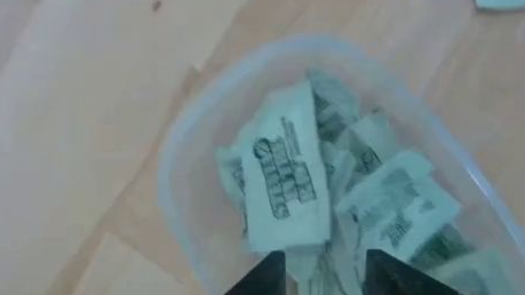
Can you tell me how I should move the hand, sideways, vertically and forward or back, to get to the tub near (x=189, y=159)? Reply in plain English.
To touch the tub near (x=189, y=159), the robot must shift its gripper 59 millimetres left, 11 millimetres up and 81 millimetres forward.
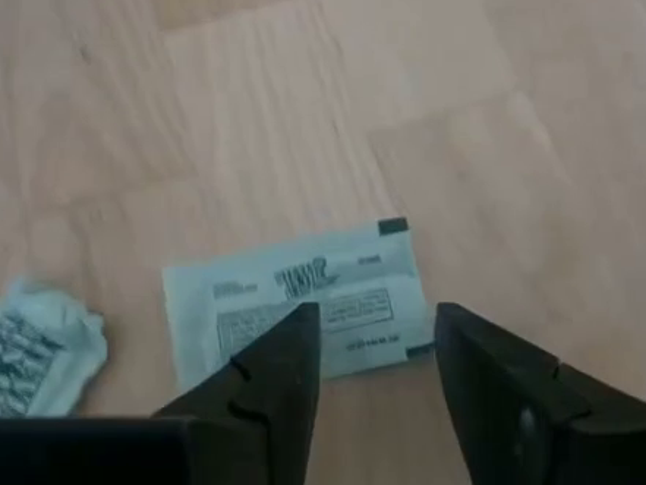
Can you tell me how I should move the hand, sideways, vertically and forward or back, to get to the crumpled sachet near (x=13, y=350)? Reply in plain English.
To touch the crumpled sachet near (x=13, y=350), the robot must shift its gripper 86 millimetres left, 8 millimetres down and 0 millimetres back.
